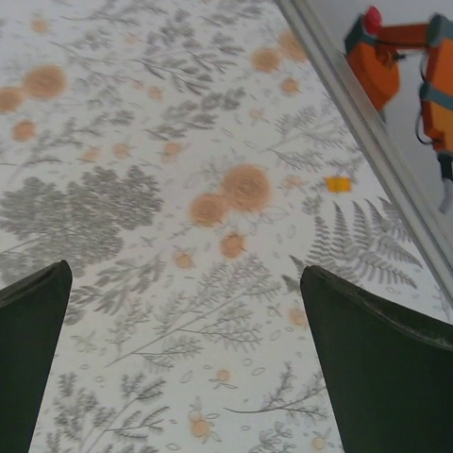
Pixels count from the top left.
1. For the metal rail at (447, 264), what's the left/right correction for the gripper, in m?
0.25 m right.
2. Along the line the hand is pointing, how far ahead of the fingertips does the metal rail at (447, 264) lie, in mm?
118 mm.
